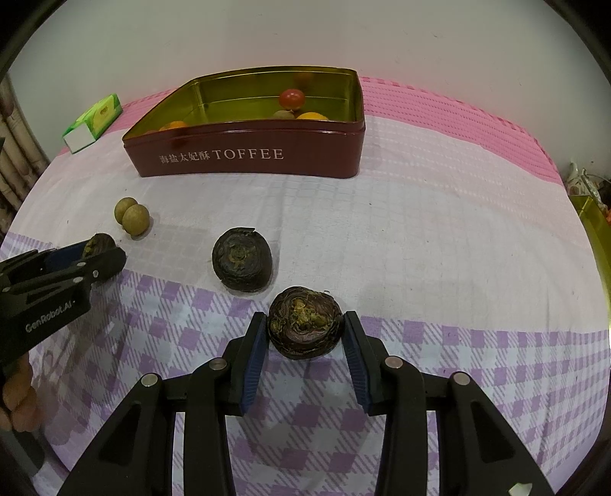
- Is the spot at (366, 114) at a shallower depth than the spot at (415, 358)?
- no
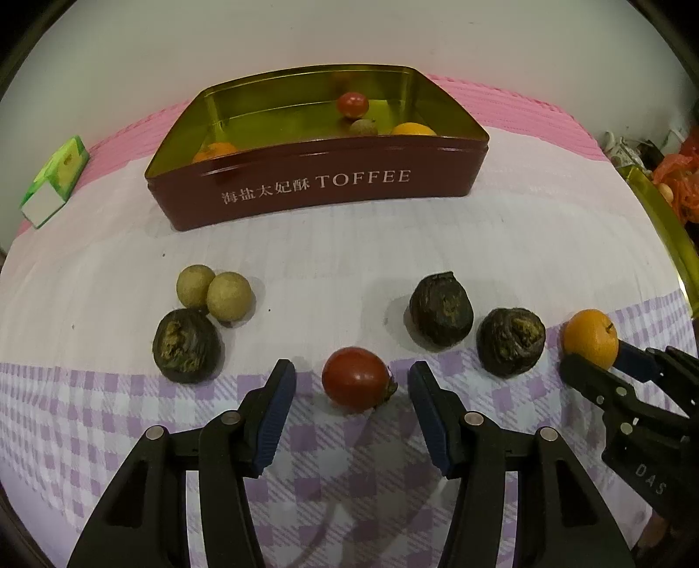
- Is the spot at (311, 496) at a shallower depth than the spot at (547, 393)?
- yes
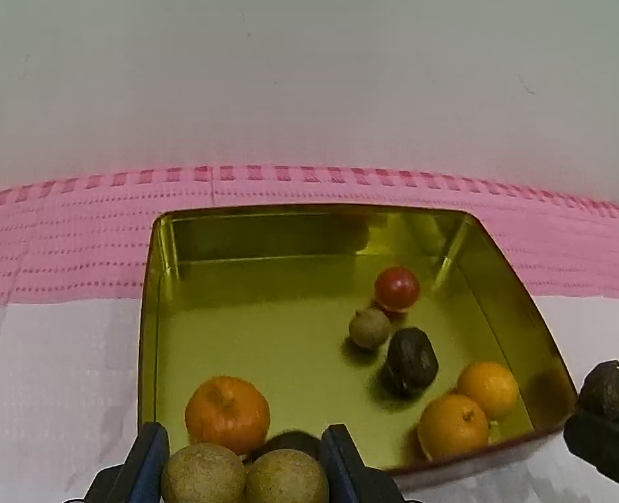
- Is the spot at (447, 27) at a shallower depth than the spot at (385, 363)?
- no
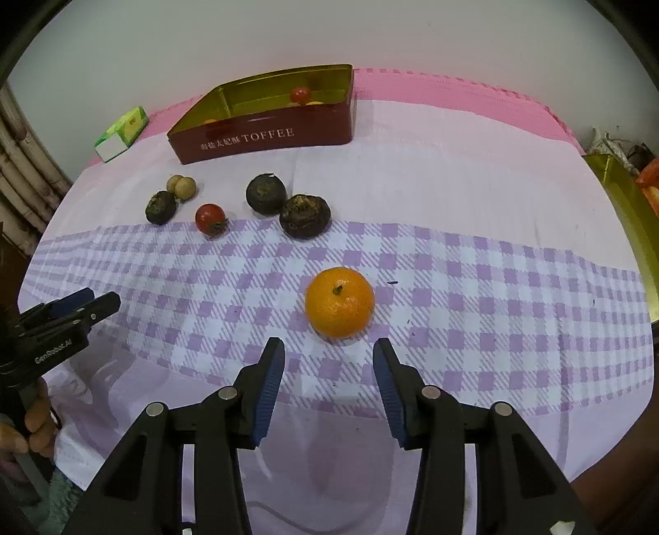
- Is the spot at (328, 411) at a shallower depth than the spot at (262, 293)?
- yes
